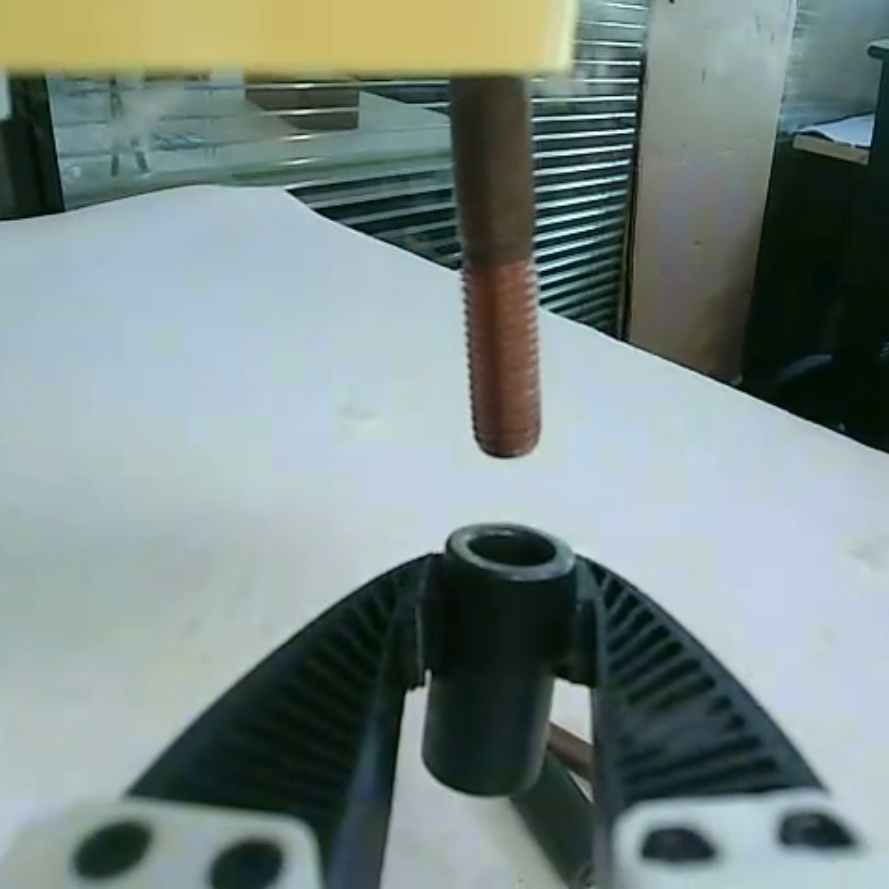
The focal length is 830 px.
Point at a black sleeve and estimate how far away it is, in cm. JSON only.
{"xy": [497, 651], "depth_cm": 12.2}
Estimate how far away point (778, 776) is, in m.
0.086
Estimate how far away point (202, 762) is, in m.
0.085
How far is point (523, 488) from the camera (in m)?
0.403
